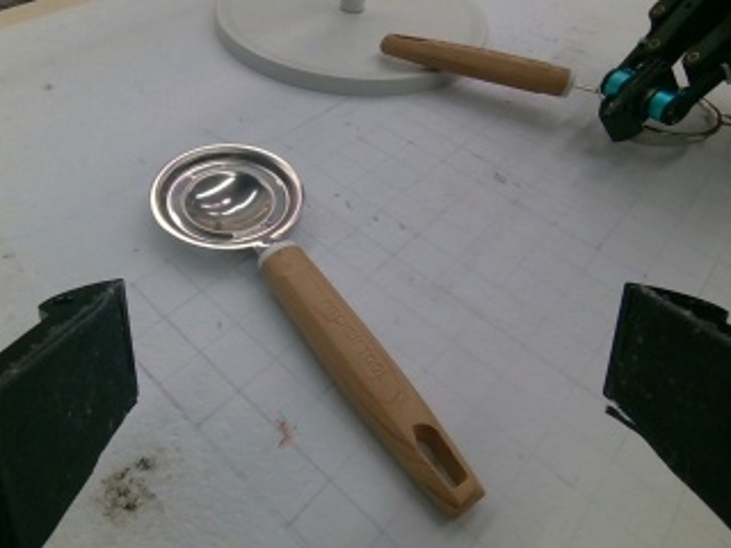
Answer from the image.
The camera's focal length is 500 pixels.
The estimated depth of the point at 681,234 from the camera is 27.9 cm.
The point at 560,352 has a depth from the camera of 21.9 cm.
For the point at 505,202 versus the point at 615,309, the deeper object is the point at 505,202.
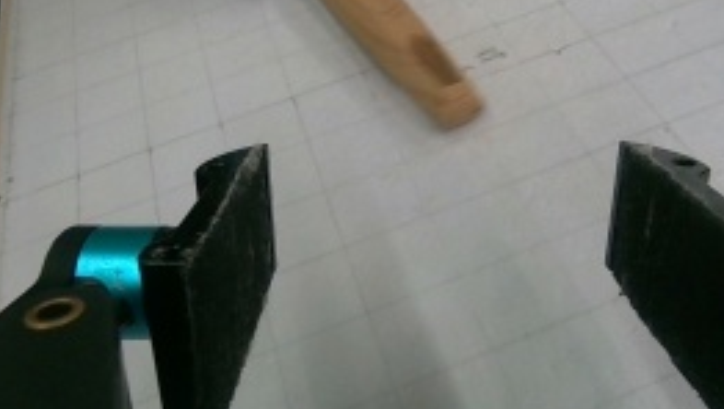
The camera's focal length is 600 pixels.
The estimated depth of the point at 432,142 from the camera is 17.4 cm.
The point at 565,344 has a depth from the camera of 13.7 cm.
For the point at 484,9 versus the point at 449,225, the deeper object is the point at 484,9.
